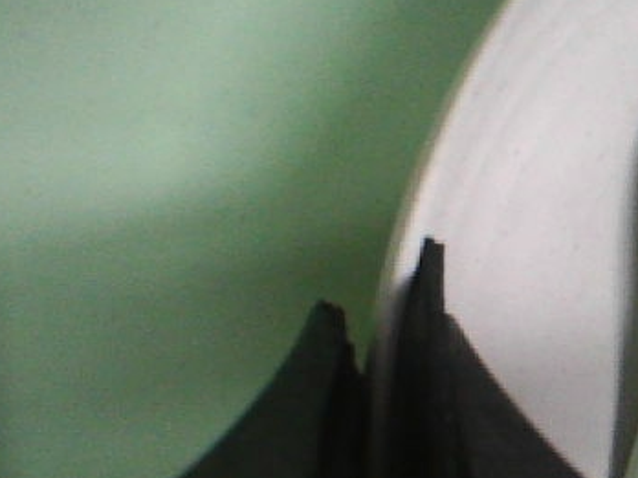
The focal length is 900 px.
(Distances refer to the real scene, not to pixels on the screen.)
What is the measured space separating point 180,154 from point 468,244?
2.20 inches

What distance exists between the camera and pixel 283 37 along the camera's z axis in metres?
0.180

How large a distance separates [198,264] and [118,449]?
0.113 ft

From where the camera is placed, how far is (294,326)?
0.579ft

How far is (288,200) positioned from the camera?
178 mm

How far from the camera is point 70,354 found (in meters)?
0.158

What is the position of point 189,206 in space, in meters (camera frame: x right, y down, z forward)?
(-0.024, -0.006, 0.169)

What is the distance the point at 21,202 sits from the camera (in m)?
0.156

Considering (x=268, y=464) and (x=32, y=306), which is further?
(x=32, y=306)

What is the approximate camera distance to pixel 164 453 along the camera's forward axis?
16.4 cm

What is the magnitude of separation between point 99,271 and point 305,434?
0.270ft

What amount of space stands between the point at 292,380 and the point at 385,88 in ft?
0.330

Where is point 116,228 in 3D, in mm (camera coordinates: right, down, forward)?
(-36, -2, 163)

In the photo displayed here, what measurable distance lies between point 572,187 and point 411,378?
0.259ft

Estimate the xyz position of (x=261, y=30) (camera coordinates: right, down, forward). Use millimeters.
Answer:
(-12, -42, 178)

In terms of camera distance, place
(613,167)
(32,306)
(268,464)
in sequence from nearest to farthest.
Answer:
(268,464) < (32,306) < (613,167)

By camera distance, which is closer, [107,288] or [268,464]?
[268,464]

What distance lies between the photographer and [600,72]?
17.1cm

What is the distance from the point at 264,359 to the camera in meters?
0.173

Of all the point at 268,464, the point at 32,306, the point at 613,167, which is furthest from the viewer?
the point at 613,167

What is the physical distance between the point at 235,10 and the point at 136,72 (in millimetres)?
24

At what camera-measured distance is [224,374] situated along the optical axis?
17.0 cm

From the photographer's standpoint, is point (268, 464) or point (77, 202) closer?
point (268, 464)
